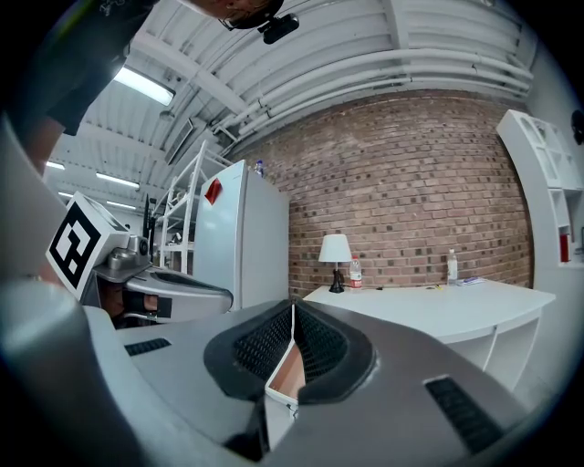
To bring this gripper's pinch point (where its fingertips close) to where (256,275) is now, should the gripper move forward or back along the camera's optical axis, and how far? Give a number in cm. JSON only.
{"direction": "forward", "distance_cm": 64.0}

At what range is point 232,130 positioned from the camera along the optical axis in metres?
1.515

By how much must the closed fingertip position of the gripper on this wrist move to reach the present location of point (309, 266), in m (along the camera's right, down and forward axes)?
(0.136, 0.227, 0.949)

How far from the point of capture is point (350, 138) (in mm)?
1009

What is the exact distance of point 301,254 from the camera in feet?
3.618

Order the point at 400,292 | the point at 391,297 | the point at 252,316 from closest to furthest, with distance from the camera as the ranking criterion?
1. the point at 252,316
2. the point at 391,297
3. the point at 400,292

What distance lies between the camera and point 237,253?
642 millimetres

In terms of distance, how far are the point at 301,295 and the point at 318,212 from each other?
68.5cm

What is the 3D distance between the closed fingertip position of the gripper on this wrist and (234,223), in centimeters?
63.1

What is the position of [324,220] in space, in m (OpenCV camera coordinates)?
(0.241, -0.085, 1.048)

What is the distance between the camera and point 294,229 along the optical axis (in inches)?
46.07

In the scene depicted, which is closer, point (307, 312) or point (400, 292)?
point (307, 312)

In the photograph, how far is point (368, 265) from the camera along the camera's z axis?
847 mm

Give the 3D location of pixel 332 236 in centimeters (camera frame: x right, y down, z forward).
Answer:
(23.5, 3.3, 80.3)

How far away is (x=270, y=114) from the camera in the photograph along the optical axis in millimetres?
1221

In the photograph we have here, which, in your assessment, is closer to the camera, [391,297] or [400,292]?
[391,297]

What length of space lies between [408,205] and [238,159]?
206.8cm

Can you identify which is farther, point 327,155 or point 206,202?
point 327,155

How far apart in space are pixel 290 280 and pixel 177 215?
4.841 ft

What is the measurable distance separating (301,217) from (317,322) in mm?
1090

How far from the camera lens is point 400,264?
2.439 feet

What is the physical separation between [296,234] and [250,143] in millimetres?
1528

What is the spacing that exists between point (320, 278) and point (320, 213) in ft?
1.646

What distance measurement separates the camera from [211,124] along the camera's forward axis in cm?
152.8

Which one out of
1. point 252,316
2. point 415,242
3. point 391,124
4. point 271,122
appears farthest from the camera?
point 271,122

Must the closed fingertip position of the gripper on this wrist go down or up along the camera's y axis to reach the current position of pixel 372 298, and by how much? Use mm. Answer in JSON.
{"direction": "down", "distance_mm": 291}

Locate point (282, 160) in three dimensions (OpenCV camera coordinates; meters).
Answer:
(-0.115, -0.750, 1.350)
